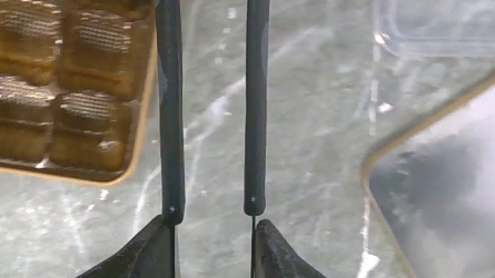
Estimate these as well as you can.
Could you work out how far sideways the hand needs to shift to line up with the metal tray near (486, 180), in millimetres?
Just about 206 mm to the right.
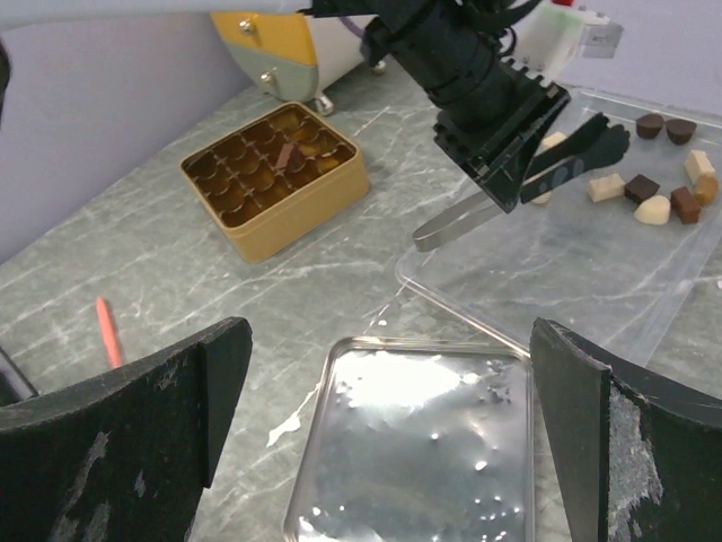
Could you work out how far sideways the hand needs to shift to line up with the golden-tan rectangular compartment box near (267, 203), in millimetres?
Just about 157 mm to the left.
